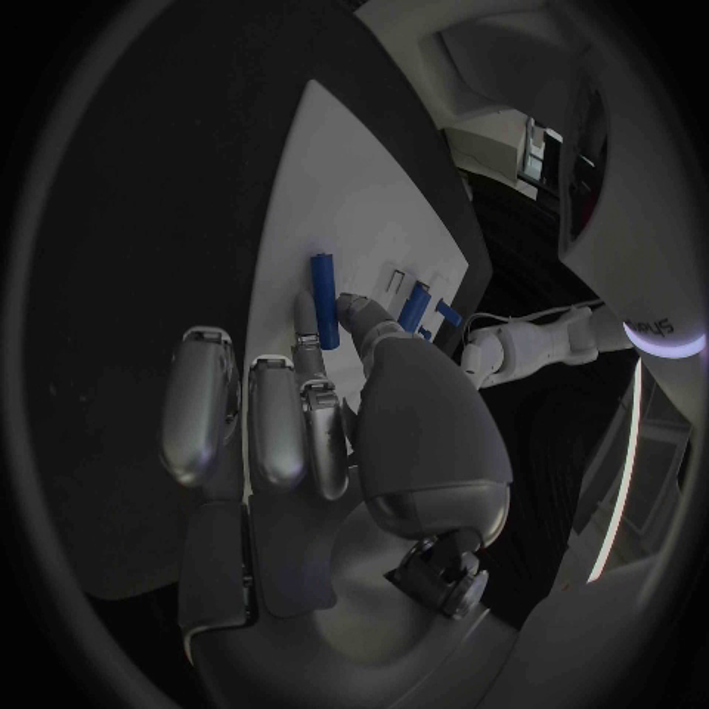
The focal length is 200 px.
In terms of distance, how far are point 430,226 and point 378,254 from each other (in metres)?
0.09

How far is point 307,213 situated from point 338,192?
25mm

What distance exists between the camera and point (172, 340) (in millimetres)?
90

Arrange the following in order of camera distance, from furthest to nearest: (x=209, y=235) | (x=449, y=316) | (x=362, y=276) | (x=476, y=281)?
1. (x=476, y=281)
2. (x=449, y=316)
3. (x=362, y=276)
4. (x=209, y=235)

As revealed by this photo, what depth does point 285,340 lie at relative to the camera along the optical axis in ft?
0.47

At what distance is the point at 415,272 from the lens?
0.733ft

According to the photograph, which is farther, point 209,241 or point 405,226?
point 405,226

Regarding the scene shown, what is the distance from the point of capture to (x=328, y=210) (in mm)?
115

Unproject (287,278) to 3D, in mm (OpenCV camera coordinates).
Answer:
(-39, -39, 120)

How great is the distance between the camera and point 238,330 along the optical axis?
0.385 ft

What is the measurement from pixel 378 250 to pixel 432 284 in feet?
0.43

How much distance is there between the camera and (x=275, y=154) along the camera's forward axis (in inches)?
3.15

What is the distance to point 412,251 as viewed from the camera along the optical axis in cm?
20.0

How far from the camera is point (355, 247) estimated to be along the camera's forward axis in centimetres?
14.6

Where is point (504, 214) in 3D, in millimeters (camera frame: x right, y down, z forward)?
(1063, -763, 988)

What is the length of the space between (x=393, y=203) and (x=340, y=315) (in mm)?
93

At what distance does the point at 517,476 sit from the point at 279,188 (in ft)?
4.26

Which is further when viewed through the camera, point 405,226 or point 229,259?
point 405,226

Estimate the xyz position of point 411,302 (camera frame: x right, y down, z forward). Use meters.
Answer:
(0.067, -0.045, 0.204)

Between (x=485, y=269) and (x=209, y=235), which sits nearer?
(x=209, y=235)

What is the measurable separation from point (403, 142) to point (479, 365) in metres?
0.40

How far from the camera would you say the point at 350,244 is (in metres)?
0.14

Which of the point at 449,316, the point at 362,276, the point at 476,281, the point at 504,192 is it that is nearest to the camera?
the point at 362,276
